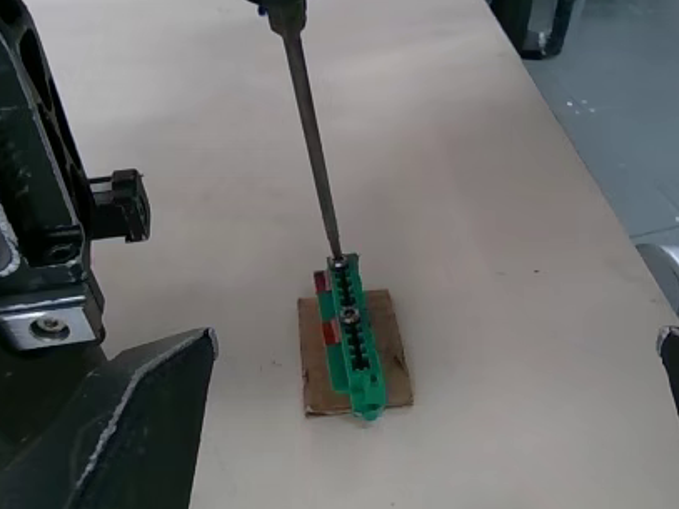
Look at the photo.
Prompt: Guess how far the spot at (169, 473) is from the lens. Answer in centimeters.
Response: About 8cm.

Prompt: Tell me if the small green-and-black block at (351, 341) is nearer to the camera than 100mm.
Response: No.

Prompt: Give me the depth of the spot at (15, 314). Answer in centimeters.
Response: Somewhere near 12cm.

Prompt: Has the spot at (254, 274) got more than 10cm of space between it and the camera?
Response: Yes.

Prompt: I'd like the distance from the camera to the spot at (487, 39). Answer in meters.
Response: The camera is 0.31m from the spot at (487, 39).

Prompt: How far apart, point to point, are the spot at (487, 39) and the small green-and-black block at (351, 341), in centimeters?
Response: Estimated: 20cm.

